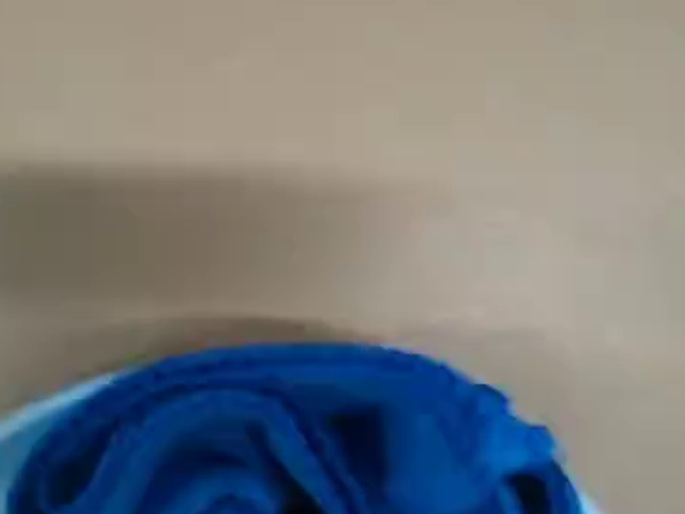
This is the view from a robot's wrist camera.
Question: need distance the spot at (456,450) to the spot at (477,240)
A: 0.06 m
B: 0.09 m
Answer: A: 0.06 m

Question: need distance the spot at (610,74) to the spot at (2,464)
A: 0.03 m
B: 0.17 m
C: 0.08 m
D: 0.02 m
Answer: B: 0.17 m

Question: need distance the spot at (379,424) to the spot at (437,309)
A: 0.06 m
B: 0.04 m
Answer: B: 0.04 m

Question: checking depth order, the spot at (477,240) or the spot at (379,424) nearer the camera?
A: the spot at (379,424)
B: the spot at (477,240)
Answer: A: the spot at (379,424)

